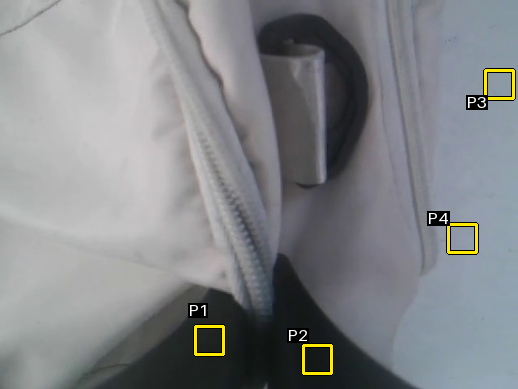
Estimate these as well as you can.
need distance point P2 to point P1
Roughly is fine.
roughly 2 cm
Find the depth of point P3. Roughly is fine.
roughly 28 cm
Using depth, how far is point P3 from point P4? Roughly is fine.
roughly 11 cm
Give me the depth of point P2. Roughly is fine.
roughly 7 cm
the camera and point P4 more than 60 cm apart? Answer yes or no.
no
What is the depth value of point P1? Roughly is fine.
roughly 7 cm
